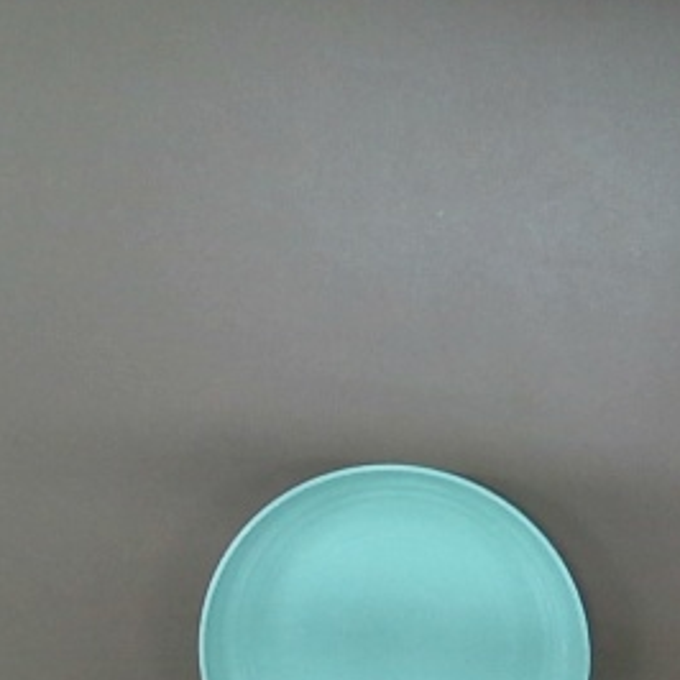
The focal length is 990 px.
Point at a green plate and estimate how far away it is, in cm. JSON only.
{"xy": [392, 619], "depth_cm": 51.8}
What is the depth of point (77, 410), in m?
0.52
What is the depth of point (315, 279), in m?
0.50
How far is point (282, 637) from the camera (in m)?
0.52
